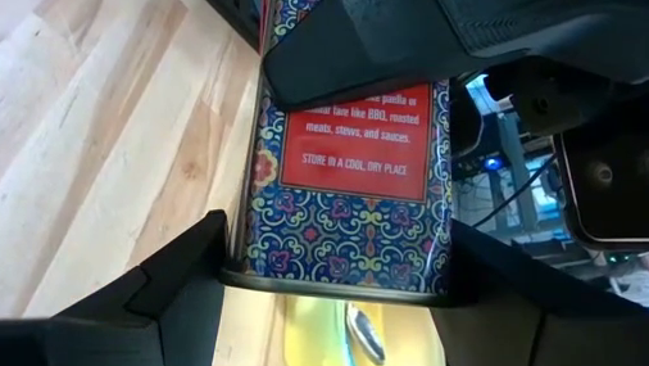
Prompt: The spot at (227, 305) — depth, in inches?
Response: 12.9 inches.

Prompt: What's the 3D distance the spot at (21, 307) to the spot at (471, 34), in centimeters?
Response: 25.0 centimeters.

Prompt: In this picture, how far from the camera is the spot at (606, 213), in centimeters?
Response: 14.3 centimeters.

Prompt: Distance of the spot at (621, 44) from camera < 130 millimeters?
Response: Yes.

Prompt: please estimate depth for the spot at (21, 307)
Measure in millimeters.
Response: 212 millimeters.

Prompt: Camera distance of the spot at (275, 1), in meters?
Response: 0.086 meters.

